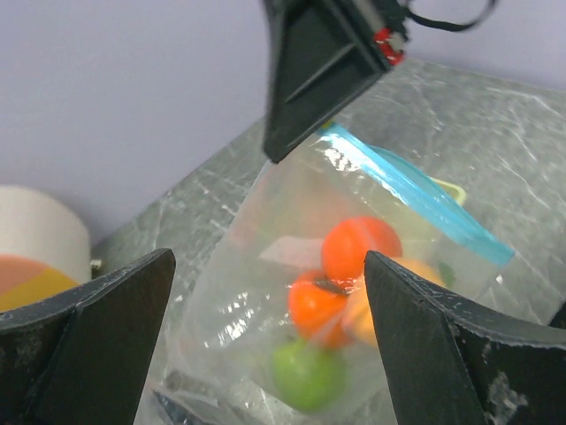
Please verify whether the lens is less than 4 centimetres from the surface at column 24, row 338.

No

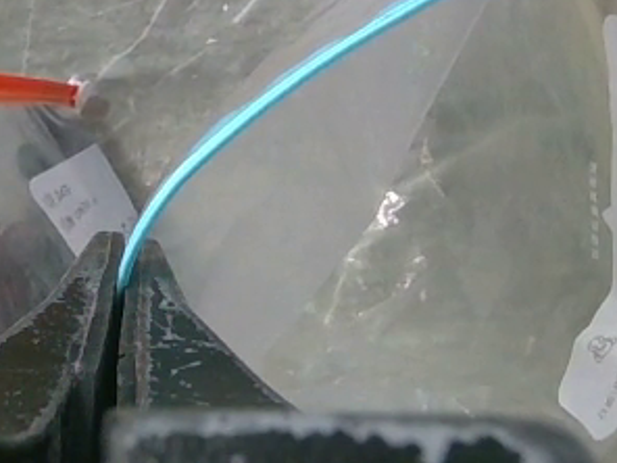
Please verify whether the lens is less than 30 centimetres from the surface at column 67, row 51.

No

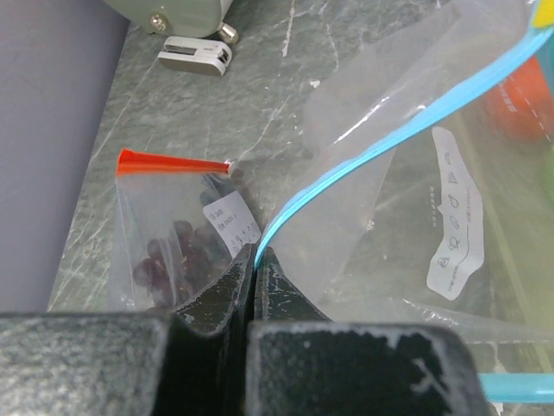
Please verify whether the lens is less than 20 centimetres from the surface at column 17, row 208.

No

